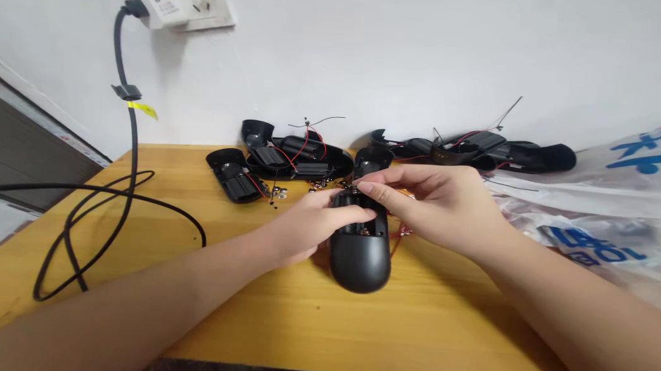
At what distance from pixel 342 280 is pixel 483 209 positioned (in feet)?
0.46

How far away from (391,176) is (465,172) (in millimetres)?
56

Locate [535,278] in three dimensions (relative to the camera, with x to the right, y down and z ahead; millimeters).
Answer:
(137, 84, 162)

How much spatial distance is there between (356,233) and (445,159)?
0.23m

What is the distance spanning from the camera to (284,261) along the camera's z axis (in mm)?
193

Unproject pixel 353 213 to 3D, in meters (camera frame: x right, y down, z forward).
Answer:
(0.020, 0.034, 0.192)

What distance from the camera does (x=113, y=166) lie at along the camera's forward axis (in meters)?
0.33

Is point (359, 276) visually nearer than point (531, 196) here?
Yes

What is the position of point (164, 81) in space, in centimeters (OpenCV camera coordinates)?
(-25.8, -21.5, 27.7)

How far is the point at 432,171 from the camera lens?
0.18m

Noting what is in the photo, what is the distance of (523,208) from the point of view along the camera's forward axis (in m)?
0.31

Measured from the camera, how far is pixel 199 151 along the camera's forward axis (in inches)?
15.41

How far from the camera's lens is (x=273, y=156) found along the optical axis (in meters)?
0.32

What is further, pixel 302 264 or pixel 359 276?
pixel 302 264

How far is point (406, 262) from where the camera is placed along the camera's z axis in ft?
0.84

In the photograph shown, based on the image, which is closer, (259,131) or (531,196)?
(531,196)

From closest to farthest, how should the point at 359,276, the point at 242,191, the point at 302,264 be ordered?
the point at 359,276 → the point at 302,264 → the point at 242,191

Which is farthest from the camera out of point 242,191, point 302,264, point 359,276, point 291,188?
point 291,188

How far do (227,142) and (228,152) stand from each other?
0.360 feet

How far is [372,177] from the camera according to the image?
20.9 centimetres

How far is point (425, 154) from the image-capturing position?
1.232 ft

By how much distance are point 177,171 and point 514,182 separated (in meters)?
0.54

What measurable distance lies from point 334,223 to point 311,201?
4.7cm
